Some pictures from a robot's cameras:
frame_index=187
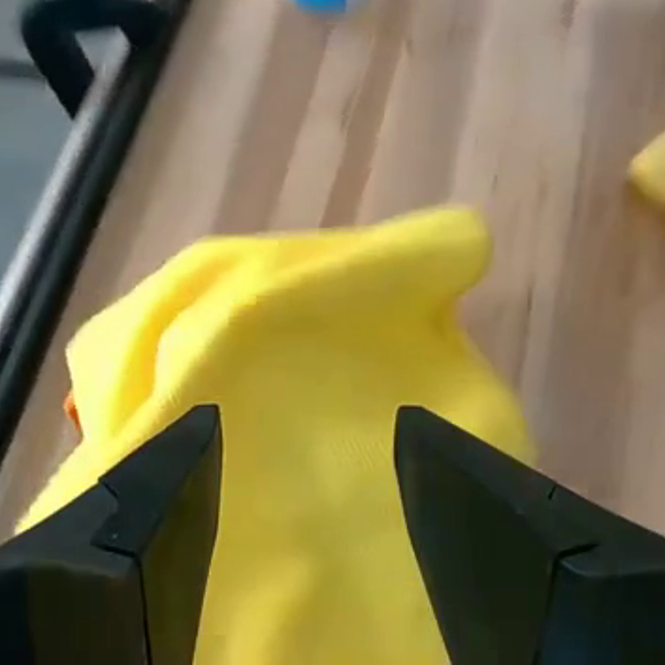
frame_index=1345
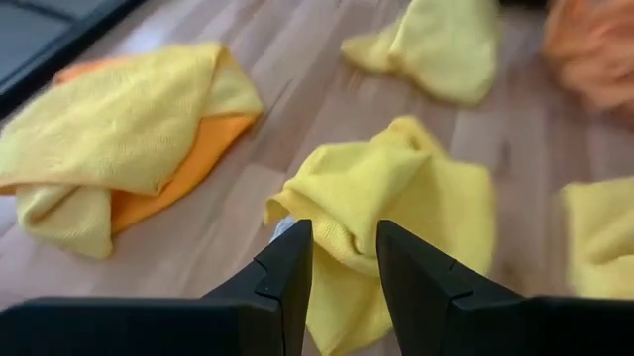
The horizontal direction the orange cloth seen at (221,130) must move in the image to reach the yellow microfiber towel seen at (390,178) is right.
